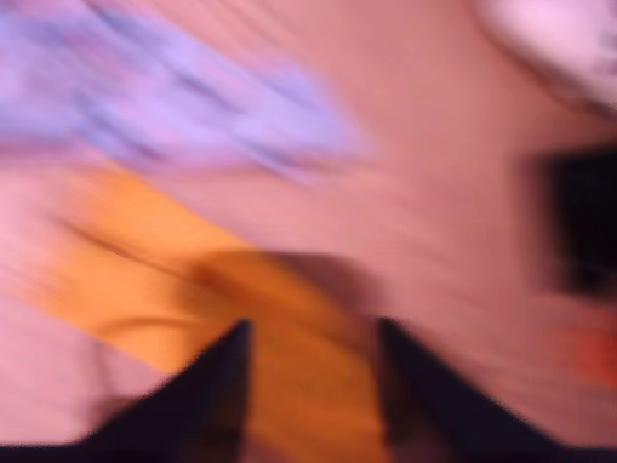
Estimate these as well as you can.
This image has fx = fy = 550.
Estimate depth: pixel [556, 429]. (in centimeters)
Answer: Depth: 33.9 centimeters.
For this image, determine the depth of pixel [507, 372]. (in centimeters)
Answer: I'd estimate 32.6 centimeters.
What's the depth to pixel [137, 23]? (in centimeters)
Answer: That's 24.8 centimeters.
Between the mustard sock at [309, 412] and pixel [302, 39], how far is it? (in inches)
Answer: I get 7.4 inches.
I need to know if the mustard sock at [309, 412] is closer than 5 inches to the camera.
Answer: No
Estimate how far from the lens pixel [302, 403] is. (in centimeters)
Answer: Close to 26.7 centimeters.
